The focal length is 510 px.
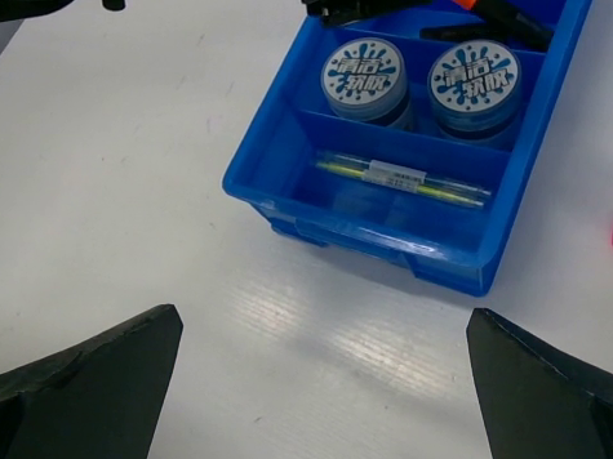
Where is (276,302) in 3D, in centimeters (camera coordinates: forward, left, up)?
(41.4, 2.4, -6.0)

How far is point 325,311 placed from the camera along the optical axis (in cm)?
39.6

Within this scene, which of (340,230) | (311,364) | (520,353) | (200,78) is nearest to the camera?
(520,353)

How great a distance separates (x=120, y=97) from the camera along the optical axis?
1.901 feet

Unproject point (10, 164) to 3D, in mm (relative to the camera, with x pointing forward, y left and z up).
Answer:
(598, 335, 73)

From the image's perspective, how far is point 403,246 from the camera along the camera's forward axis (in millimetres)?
310

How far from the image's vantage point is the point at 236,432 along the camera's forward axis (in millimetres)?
382

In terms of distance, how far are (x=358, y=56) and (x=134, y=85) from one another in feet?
0.981

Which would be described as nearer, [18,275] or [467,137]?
[467,137]

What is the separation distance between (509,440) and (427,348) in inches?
10.07

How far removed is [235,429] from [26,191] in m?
0.368

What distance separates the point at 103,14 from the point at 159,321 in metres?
0.627

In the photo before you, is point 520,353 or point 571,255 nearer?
point 520,353

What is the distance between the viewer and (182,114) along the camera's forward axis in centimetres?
53.6

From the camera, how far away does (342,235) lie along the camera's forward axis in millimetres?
345

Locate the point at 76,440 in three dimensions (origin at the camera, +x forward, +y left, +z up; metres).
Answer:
(0.095, 0.043, -0.039)

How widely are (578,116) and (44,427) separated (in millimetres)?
416

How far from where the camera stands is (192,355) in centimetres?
42.1

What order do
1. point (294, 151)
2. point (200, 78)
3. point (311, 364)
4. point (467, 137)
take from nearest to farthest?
1. point (467, 137)
2. point (311, 364)
3. point (294, 151)
4. point (200, 78)

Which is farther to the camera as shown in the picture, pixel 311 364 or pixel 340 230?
pixel 311 364

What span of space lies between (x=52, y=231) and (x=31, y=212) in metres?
0.043

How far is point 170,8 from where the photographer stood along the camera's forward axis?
612 mm

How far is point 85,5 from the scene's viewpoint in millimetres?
673
